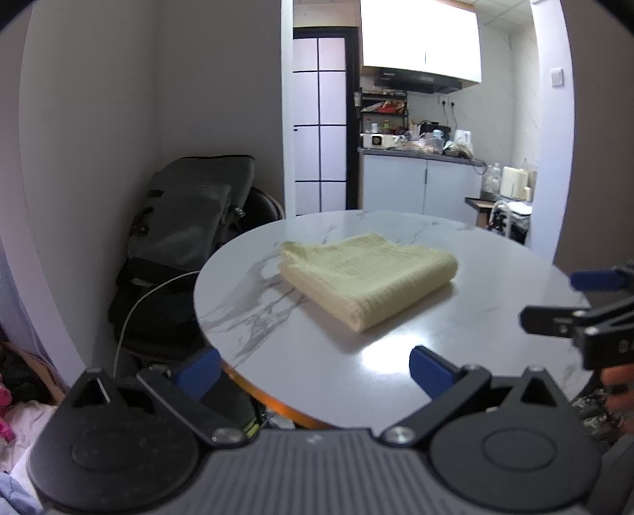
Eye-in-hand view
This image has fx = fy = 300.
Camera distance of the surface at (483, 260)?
About 40.0cm.
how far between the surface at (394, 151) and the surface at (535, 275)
About 182.5cm.
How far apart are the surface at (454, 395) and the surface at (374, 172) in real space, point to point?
About 214.7cm.
